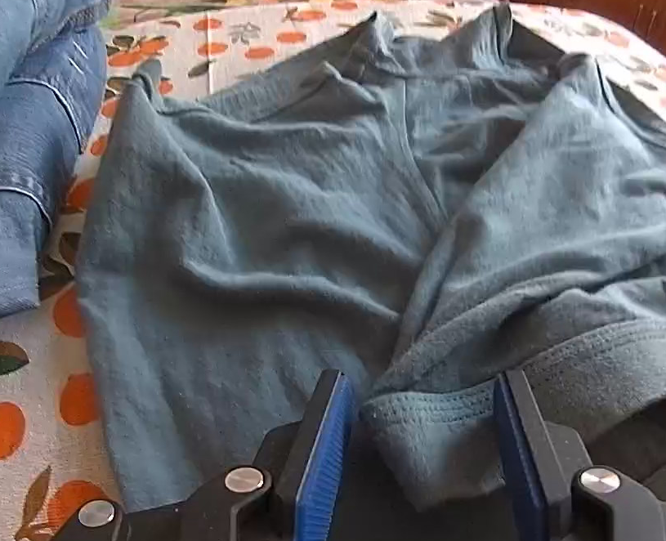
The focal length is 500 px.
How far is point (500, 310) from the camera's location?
139 millimetres

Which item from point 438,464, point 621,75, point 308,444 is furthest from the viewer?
point 621,75

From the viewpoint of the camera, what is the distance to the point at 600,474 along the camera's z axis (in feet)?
0.227

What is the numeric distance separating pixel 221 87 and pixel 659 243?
0.235m

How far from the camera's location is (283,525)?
7.1 centimetres

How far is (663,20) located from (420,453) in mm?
1548

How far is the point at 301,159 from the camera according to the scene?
0.208m

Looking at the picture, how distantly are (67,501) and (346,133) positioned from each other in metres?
0.178

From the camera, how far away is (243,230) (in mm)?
179

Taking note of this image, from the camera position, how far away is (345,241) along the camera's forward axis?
0.564ft

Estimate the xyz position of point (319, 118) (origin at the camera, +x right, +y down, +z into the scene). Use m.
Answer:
(-0.008, -0.072, 0.233)

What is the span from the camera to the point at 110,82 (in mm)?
273

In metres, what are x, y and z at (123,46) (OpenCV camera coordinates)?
(-0.151, -0.151, 0.305)

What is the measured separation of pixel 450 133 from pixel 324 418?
16.7 cm

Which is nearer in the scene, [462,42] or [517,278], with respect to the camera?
[517,278]

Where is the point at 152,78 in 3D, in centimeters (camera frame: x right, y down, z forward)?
(-7.5, -7.6, 18.4)

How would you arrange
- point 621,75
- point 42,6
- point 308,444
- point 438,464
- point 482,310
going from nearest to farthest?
point 308,444 → point 438,464 → point 482,310 → point 42,6 → point 621,75

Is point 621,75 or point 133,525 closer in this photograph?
point 133,525

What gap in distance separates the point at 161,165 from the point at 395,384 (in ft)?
0.364

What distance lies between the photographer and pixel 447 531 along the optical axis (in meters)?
0.113

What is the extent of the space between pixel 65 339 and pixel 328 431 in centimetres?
10.9

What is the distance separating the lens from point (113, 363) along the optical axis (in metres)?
0.142

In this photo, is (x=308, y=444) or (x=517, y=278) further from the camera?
(x=517, y=278)
